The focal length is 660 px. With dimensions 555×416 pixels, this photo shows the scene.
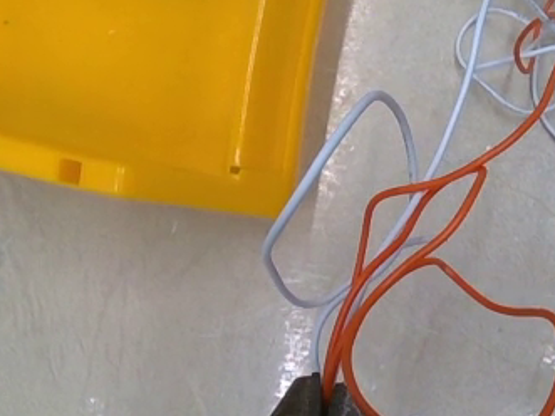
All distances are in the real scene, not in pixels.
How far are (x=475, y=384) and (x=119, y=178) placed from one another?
154 millimetres

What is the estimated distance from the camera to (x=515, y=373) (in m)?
0.244

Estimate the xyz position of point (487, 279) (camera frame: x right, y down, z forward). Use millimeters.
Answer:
(82, 28, 248)

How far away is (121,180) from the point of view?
200 millimetres

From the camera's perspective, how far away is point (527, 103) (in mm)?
248

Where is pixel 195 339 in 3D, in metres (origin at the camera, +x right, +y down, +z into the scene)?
(-0.034, 0.055, 0.273)

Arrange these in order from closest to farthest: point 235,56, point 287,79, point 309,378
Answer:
point 309,378, point 287,79, point 235,56

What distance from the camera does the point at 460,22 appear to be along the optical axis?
25.5cm

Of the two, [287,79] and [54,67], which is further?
[54,67]

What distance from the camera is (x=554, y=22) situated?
247 mm

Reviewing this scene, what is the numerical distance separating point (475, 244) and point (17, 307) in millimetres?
194

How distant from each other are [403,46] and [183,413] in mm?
174

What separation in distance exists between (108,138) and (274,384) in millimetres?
121

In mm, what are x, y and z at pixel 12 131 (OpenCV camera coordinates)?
(-108, -30, 290)

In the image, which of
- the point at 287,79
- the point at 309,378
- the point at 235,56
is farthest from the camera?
the point at 235,56

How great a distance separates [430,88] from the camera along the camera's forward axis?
25.7 centimetres

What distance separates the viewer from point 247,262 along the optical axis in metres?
0.270

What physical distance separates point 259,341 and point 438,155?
4.09 inches

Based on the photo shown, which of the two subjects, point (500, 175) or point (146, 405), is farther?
point (146, 405)

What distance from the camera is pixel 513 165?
0.248m

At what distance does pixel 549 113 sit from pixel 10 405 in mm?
255

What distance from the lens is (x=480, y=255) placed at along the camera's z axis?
249 millimetres

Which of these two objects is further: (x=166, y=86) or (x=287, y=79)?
(x=166, y=86)
